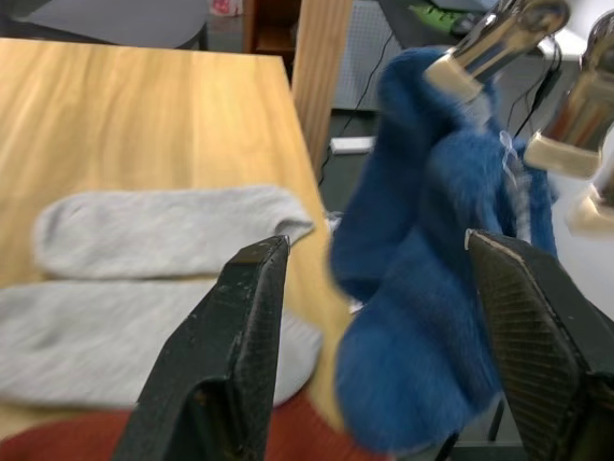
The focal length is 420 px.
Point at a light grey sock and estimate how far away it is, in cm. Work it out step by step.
Position in the image: (94, 235)
Edges: (35, 238), (312, 227)
Size in pixels = sqrt((312 - 35)^2 + (238 - 227)^2) = 277 px
True size ≈ 18.3 cm
Depth = focal length * true size / size in pixels = 420 * 18.3 / 277 = 27.7 cm
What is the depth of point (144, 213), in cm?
29.8
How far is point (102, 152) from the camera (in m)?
0.346
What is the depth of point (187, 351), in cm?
6.3
